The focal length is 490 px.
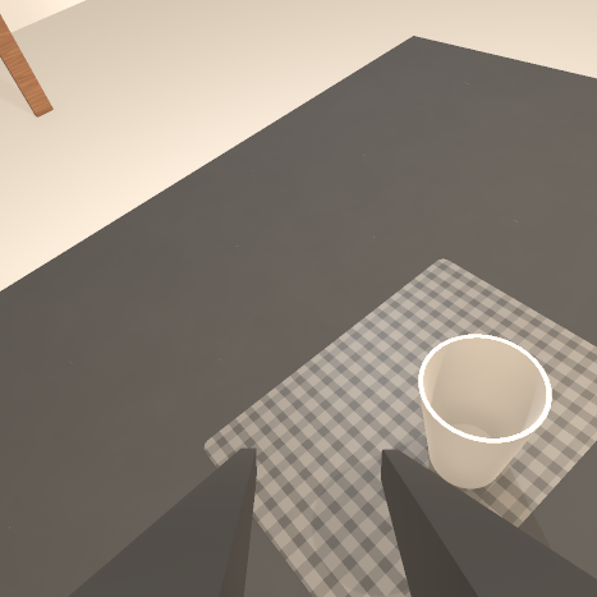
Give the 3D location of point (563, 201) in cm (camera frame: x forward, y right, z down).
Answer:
(59.3, 31.4, -11.5)

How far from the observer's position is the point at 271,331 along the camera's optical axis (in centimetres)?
53.0

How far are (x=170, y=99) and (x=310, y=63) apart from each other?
754 millimetres

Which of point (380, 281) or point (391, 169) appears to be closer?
point (380, 281)

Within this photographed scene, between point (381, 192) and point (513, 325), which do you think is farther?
point (381, 192)

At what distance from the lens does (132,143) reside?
7.732 ft

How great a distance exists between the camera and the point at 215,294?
1.902 ft

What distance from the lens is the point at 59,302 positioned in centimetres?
61.3

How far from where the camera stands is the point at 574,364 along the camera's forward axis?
0.450 m

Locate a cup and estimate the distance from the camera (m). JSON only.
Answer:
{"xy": [481, 405], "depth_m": 0.401}

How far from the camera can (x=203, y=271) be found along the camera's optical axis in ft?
1.998

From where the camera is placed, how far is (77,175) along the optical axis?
2.243 meters

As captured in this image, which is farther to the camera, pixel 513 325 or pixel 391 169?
pixel 391 169

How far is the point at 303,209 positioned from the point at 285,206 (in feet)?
0.087

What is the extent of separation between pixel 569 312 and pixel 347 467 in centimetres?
27.0

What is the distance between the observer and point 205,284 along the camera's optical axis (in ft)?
1.948

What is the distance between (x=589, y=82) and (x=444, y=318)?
510 mm

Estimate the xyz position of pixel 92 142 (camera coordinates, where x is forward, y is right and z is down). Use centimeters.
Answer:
(242.7, -101.2, -76.5)
